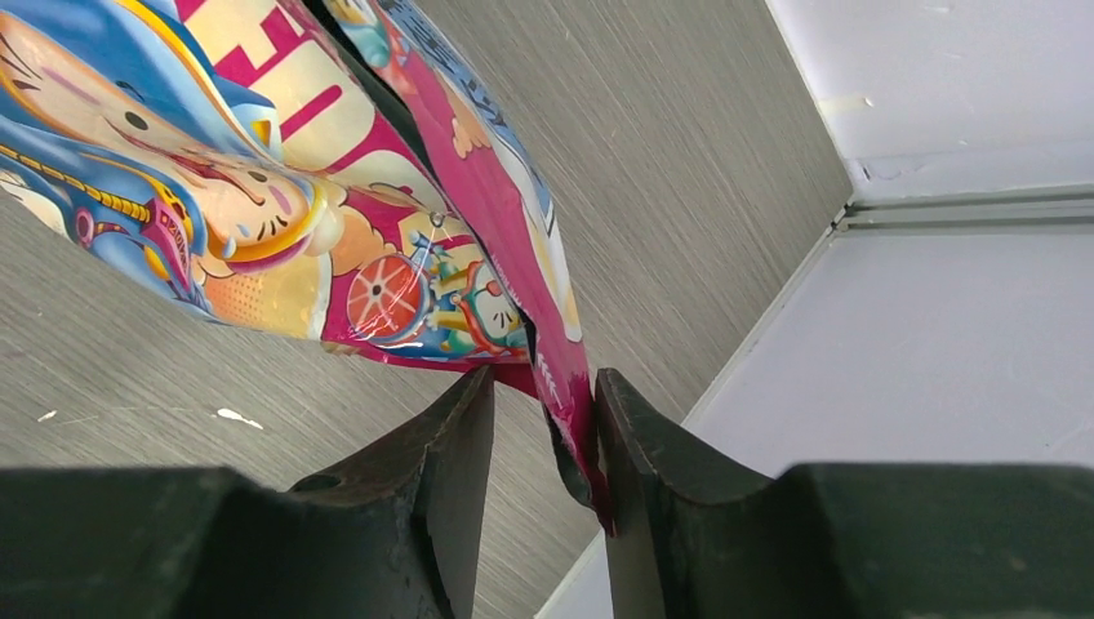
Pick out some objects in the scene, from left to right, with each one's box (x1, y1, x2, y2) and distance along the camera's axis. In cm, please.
- white panel: [538, 226, 1094, 619]; 47.6 cm
- white panel: [769, 0, 1094, 200]; 51.3 cm

